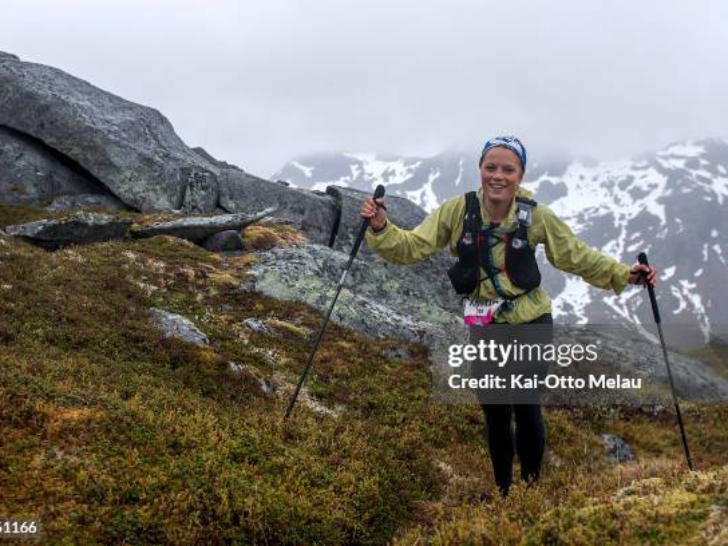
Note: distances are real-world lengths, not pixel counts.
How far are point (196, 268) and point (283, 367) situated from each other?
7.81 m

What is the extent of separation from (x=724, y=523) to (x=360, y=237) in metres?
5.64

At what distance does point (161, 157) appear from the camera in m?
32.0

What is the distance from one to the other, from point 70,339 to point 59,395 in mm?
3858

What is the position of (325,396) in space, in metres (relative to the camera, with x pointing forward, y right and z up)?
(12.98, -0.84, -2.75)

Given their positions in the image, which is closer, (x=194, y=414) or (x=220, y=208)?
(x=194, y=414)

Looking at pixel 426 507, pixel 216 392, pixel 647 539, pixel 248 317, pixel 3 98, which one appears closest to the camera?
pixel 647 539

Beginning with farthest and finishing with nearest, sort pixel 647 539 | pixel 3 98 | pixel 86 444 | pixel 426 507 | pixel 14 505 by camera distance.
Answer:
1. pixel 3 98
2. pixel 426 507
3. pixel 86 444
4. pixel 14 505
5. pixel 647 539

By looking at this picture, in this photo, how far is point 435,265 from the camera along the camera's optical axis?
99.1 feet

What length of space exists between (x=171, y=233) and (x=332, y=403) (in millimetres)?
14981

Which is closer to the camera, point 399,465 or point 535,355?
point 535,355

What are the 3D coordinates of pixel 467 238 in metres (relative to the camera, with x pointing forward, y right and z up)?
(7.52, 1.33, 0.44)

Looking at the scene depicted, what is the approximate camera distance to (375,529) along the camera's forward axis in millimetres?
7771

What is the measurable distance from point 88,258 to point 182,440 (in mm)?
12672

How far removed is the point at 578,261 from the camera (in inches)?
292

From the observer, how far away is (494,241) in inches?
294

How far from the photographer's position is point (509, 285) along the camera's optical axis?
743 cm

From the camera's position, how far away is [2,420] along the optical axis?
23.2ft

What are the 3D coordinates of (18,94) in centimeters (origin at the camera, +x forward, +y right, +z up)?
(2882, -1713, 884)

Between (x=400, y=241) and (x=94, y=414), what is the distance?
466 cm

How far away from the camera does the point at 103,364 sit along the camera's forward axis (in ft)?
34.6

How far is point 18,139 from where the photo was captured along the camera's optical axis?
29065 millimetres
